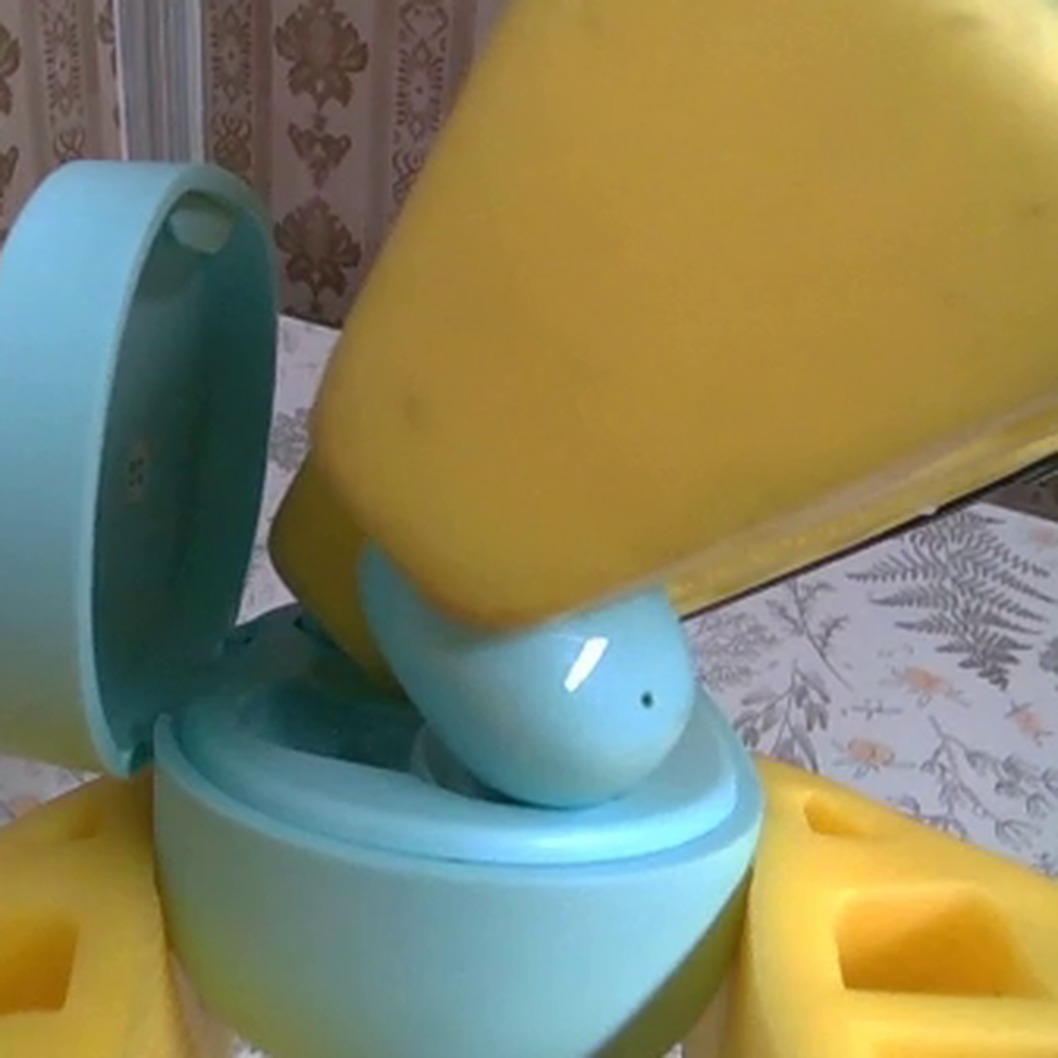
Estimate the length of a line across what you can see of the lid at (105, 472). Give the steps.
Actual size ≈ 3.5 cm
Opposite edges: (68, 765), (146, 164)
Size in pixels = √((146 - 68)² + (765 - 164)²) = 606 px
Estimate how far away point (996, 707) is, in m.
0.52
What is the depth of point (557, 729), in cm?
6.2
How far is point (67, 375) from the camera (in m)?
0.06
